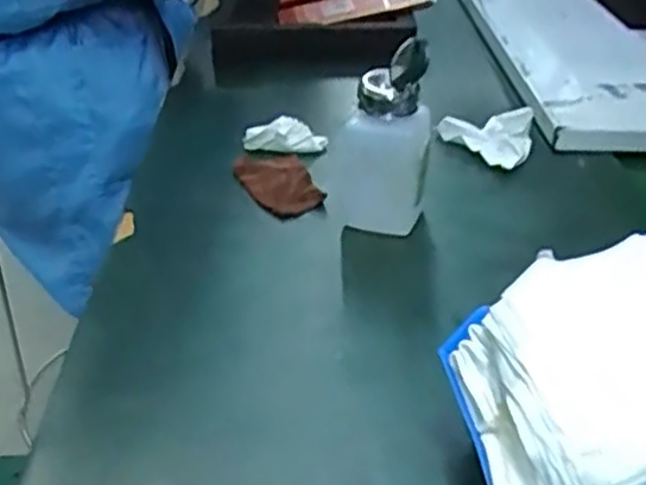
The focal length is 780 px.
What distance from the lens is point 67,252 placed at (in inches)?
40.14

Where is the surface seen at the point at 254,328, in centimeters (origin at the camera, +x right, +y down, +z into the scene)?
(-4.1, 5.1, 46.2)

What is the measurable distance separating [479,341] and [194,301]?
7.54 inches

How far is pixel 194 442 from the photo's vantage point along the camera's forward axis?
1.311ft

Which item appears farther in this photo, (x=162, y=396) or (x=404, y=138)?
(x=404, y=138)

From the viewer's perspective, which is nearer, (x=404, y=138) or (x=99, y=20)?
(x=404, y=138)

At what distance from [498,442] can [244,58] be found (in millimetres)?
606

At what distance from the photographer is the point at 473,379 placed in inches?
13.95

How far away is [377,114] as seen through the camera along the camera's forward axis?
511 mm

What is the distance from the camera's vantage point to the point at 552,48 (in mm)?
813

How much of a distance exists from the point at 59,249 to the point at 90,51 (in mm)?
258

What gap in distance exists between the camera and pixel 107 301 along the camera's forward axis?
0.48 m

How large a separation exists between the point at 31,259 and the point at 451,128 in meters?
0.62

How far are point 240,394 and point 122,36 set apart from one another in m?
0.63

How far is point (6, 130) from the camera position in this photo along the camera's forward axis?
96.3cm

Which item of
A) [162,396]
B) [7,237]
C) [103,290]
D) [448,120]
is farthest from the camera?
[7,237]

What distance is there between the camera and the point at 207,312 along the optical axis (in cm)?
47.1

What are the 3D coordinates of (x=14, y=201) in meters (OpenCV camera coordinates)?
(-0.405, -0.054, 1.014)

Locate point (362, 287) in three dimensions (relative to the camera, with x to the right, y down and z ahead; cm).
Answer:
(2.6, 2.9, 51.0)

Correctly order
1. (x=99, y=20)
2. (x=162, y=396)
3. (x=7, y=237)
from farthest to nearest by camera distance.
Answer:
(x=7, y=237) > (x=99, y=20) > (x=162, y=396)

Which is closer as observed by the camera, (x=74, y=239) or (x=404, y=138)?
(x=404, y=138)

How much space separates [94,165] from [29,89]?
0.15 metres

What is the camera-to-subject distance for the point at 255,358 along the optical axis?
0.44 metres
